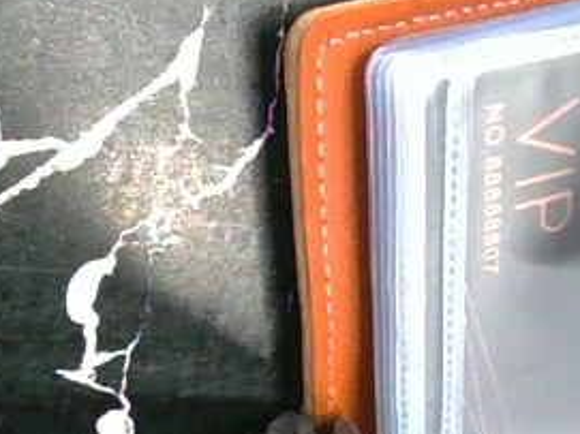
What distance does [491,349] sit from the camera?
13.8 centimetres

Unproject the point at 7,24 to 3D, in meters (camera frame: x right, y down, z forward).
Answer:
(-0.032, -0.021, 0.109)

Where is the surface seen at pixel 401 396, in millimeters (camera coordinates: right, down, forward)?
(16, 26, 133)

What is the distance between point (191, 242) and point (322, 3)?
0.120 ft

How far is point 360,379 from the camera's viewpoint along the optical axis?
0.447 feet

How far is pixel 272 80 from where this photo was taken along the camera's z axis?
126 millimetres

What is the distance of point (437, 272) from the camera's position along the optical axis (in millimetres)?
129

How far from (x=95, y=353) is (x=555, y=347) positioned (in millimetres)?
71

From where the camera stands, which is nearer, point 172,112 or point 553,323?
point 172,112

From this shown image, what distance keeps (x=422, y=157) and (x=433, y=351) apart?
0.030 m

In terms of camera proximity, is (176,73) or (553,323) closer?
(176,73)

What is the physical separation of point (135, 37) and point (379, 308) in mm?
49

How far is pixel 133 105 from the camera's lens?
0.119 metres

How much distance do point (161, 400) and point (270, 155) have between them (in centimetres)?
3.9

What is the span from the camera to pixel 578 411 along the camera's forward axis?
0.152 m

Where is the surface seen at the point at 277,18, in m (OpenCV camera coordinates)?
(-0.002, -0.026, 0.124)

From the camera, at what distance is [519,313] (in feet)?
0.453

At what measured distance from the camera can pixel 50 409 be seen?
126 millimetres

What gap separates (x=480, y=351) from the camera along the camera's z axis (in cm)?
13.7

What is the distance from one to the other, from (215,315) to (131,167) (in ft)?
0.085
